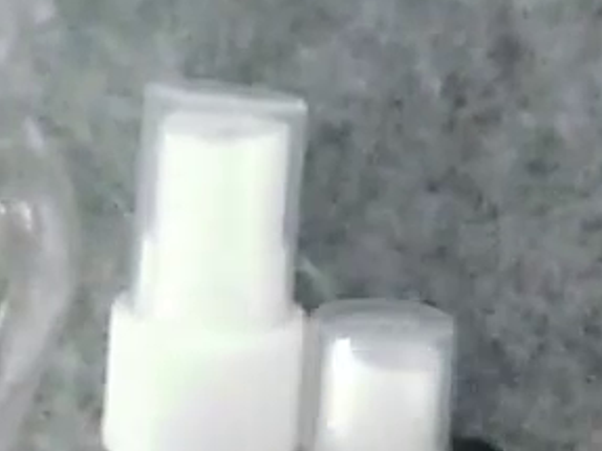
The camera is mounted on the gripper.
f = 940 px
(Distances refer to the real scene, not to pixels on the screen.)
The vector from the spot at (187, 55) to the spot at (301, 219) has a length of one inch.
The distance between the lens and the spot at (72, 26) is five inches.
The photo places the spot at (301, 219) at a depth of five inches.
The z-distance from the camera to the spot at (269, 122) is four inches.
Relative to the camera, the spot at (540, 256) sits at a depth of five inches.
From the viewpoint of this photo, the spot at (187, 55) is five inches away.
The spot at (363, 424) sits four inches from the camera.
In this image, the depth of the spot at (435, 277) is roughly five inches.
